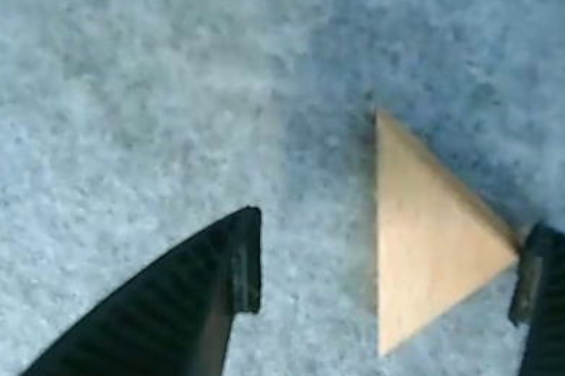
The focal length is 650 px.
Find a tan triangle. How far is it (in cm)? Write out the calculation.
Pixel: (445, 244)
Opposite edges: (378, 233), (512, 230)
Size in pixels = sqrt((512 - 378)^2 + (233 - 230)^2) = 134 px
True size ≈ 2.4 cm
Distance from the camera = focal length * true size / size in pixels = 650 * 2.4 / 134 = 11.6 cm
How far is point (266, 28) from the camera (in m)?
0.116
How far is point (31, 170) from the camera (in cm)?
14.6
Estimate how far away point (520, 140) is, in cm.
11.0
